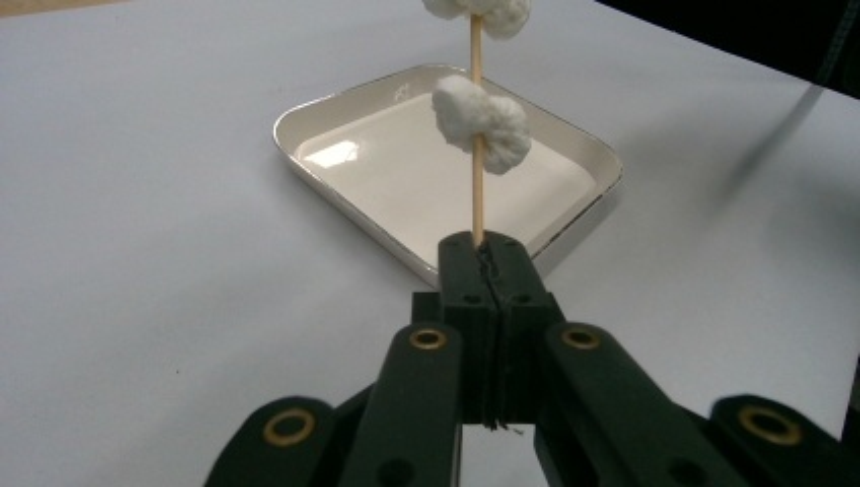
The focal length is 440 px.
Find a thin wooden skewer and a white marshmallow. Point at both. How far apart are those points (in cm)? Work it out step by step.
Thin wooden skewer: at (479, 145), depth ≈ 8.8 cm
White marshmallow: at (473, 114), depth ≈ 8.2 cm
Gap in the image plane ≈ 0.5 cm
Depth gap = 8.8 − 8.2 = 0.6 cm
Straight-line distance = √(gap in the image plane² + depth gap²) = √(0.5² + 0.6²) = 0.8 cm
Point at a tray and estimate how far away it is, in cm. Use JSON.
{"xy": [360, 141], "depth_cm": 25.1}
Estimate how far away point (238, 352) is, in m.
0.155
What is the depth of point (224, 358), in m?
0.152
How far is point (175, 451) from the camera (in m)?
0.130
